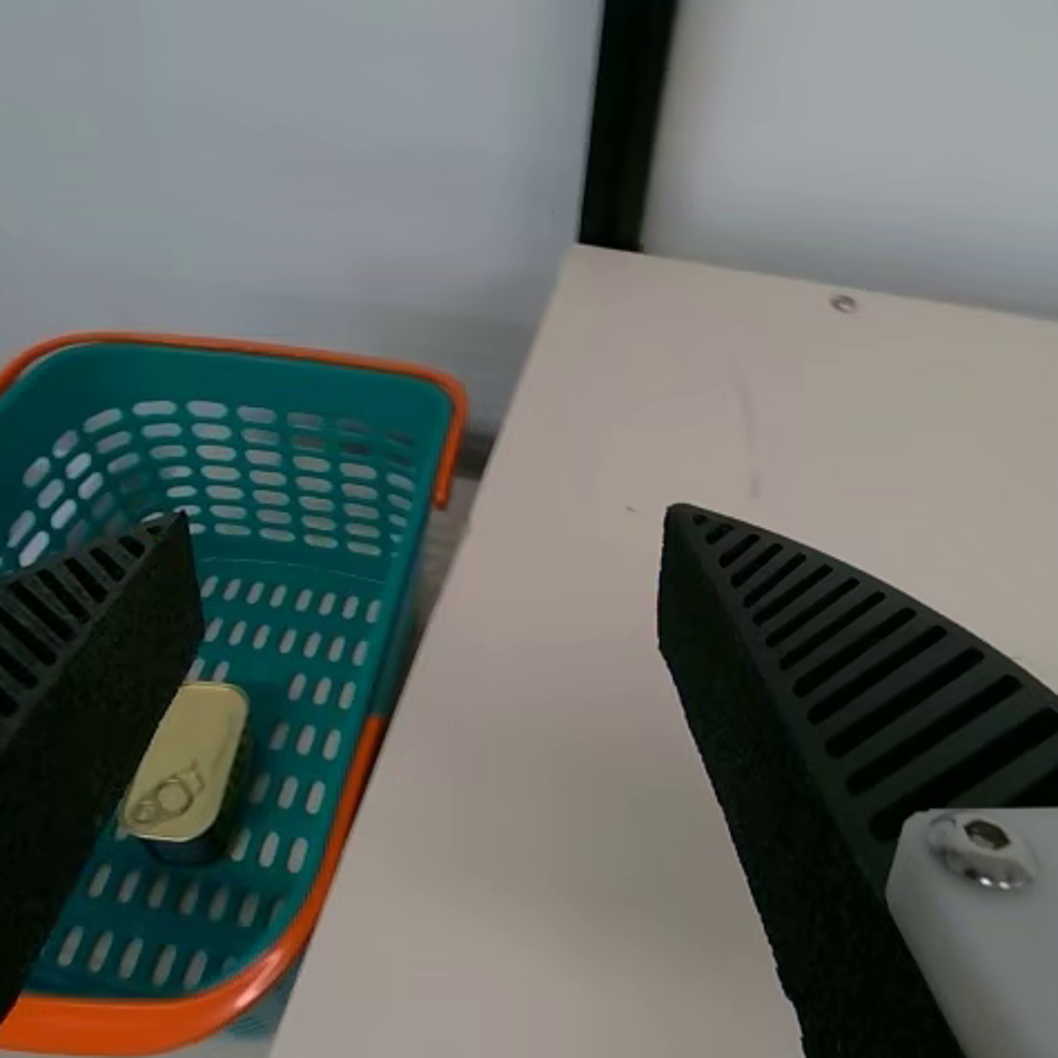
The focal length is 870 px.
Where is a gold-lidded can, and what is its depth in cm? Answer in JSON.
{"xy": [179, 807], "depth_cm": 49.1}
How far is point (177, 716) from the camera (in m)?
0.528
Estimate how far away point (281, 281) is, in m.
0.690
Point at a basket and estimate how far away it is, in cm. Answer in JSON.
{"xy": [301, 457], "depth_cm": 59.0}
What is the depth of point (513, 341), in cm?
68.2
